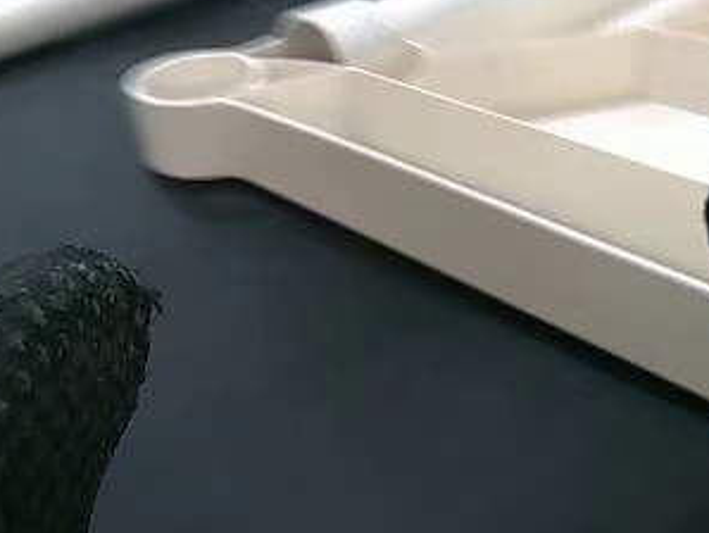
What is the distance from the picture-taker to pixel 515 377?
0.937 ft

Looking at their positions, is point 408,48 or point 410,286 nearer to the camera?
point 410,286

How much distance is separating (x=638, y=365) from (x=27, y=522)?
23.2 centimetres

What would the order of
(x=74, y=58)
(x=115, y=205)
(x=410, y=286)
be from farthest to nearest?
(x=74, y=58) > (x=115, y=205) > (x=410, y=286)

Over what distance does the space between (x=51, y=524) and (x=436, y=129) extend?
1.007 ft

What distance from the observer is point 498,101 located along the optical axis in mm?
407

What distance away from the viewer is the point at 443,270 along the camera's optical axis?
32.5cm

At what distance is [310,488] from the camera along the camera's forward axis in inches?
10.02

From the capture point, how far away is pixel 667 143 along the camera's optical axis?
38.5cm

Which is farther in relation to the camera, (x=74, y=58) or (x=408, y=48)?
(x=74, y=58)

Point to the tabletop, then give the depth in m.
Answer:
(457, 191), 0.308 m

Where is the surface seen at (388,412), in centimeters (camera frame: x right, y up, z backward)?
(1.0, -4.1, -27.7)

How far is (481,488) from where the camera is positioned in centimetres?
25.1

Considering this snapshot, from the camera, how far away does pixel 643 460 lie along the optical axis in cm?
25.5

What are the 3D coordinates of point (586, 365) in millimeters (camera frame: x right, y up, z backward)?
(69, -29, -287)

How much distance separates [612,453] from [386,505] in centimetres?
6.2

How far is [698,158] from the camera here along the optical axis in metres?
0.373

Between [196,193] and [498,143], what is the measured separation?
122mm
